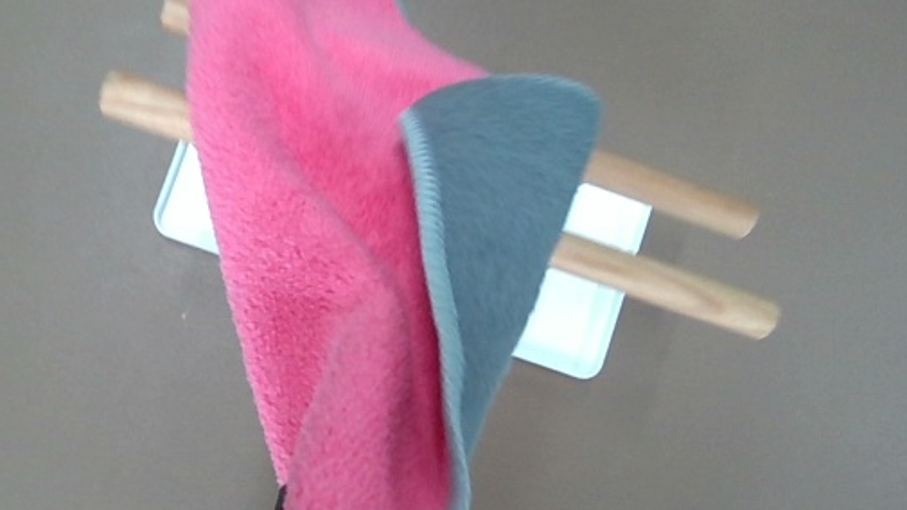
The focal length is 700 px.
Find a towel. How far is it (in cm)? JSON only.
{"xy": [352, 291], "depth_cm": 15.0}
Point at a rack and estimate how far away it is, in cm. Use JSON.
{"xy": [577, 327], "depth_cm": 35.7}
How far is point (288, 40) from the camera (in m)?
0.178
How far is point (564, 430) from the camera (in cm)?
35.7
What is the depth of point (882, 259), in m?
0.378
